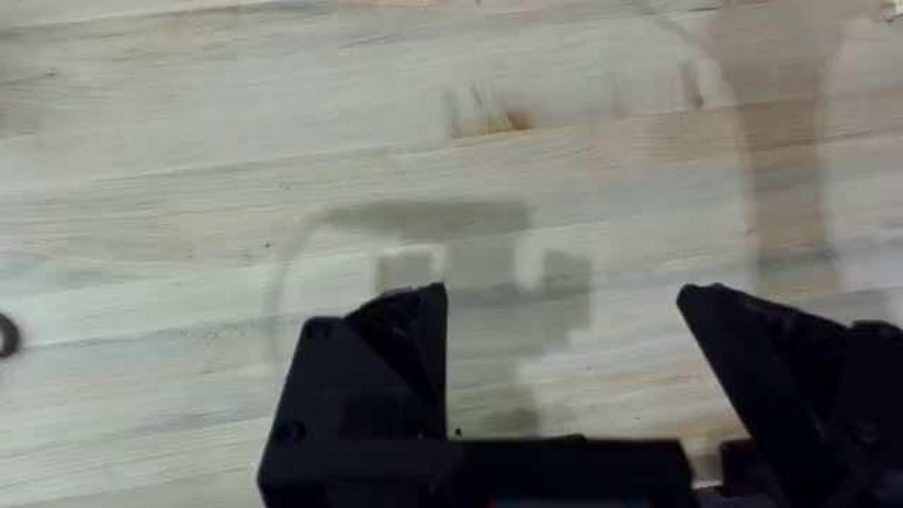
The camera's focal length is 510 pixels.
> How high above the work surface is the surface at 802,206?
It's 0.0 centimetres up.
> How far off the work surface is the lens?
It's 47.2 centimetres up.
